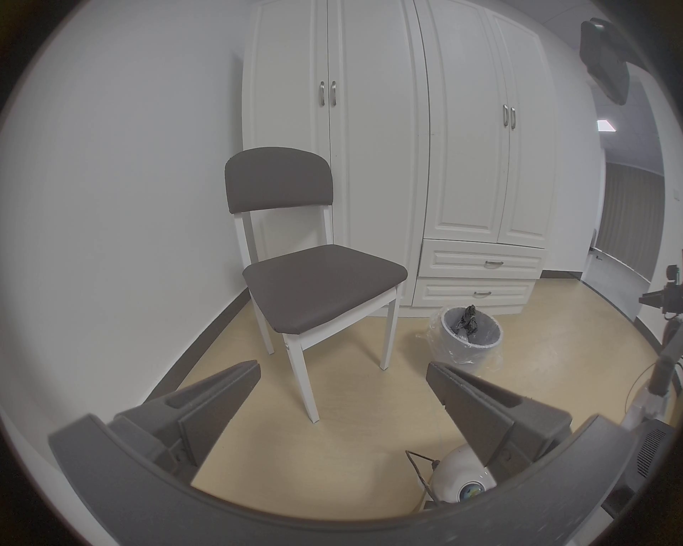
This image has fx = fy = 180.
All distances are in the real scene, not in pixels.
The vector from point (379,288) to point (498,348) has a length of 47.5 centimetres.
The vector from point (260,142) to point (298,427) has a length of 109.5 centimetres.
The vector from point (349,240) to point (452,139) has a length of 62.2 centimetres.
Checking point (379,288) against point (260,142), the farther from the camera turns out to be point (260,142).
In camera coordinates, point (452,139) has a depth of 57.3 centimetres.
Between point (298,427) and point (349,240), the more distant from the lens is point (349,240).
